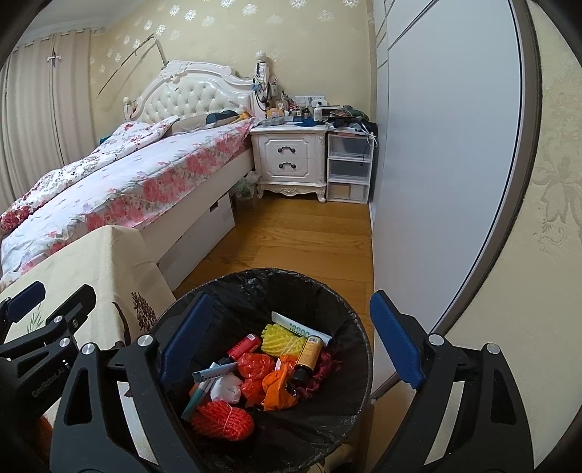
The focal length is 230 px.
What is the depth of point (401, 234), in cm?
62.0
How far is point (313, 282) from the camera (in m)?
0.284
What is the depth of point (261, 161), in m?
1.540
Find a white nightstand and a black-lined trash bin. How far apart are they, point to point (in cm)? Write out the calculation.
White nightstand: at (290, 153), depth ≈ 147.2 cm
Black-lined trash bin: at (265, 286), depth ≈ 31.1 cm
Difference across the image ≈ 62.9 cm
Depth difference = 147.2 − 31.1 = 116.1 cm
Straight-line distance = √(difference across the image² + depth difference²) = √(62.9² + 116.1²) = 132.0 cm
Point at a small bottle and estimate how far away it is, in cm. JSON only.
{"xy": [312, 349], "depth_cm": 25.0}
